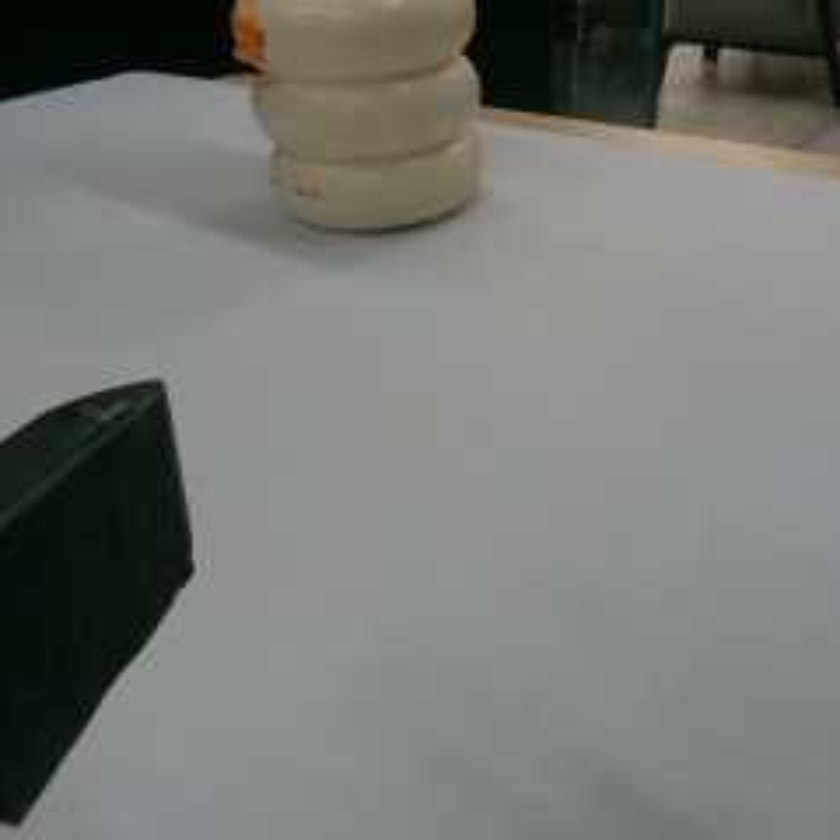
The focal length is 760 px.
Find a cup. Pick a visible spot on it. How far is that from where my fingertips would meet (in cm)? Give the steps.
Where the fingertips would meet: at (566, 463), depth: about 11.2 cm
Cup: at (365, 117), depth: about 31.2 cm
Forward = object depth - fingertip depth = 31.2 - 11.2 = 20.0 cm
Right of the fingertips: about -6.7 cm
Down from the fingertips: about -13.1 cm
Distance = sqrt(forward^2 + right^2 + down^2) = sqrt(20.0^2 + (-6.7)^2 + (-13.1)^2) = 24.8 cm
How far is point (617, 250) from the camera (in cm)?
32.6
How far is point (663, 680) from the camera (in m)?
0.154
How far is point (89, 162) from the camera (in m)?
0.454
